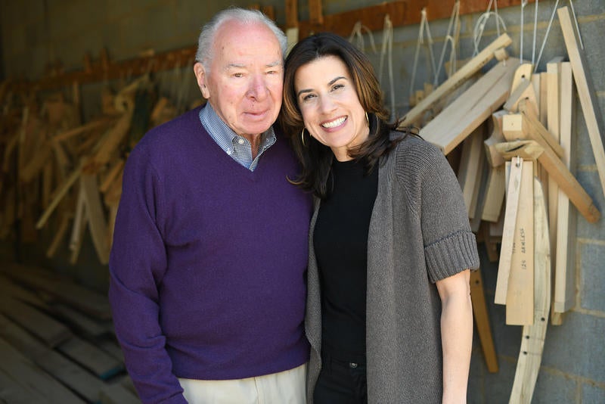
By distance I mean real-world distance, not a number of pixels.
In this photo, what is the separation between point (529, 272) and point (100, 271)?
3.99 meters

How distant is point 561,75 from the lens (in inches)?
75.5

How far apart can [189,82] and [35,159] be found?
6.18 ft

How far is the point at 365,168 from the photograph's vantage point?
5.33 feet

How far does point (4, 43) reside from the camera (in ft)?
20.5

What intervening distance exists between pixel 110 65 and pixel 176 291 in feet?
11.1

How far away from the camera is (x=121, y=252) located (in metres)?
1.62

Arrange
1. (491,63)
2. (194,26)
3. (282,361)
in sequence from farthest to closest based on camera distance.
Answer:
(194,26) → (491,63) → (282,361)

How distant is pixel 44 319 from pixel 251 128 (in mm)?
3406

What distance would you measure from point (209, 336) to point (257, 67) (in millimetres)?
745

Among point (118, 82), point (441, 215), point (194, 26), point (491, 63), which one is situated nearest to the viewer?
point (441, 215)

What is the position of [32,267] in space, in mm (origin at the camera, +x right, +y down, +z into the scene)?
(-2679, 650, 6035)

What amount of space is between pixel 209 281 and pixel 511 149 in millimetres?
986

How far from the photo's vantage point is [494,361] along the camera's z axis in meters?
2.25

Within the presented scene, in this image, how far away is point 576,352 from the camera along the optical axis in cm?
204

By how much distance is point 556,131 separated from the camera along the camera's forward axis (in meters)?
1.94

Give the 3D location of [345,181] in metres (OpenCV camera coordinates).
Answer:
(0.12, -0.06, 1.68)

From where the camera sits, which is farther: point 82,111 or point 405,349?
point 82,111

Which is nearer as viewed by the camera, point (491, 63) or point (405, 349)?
point (405, 349)

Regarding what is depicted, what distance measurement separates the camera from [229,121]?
5.56 feet

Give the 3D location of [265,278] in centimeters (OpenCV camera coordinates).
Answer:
(-10, 21, 167)

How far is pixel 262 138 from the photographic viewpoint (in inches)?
70.9
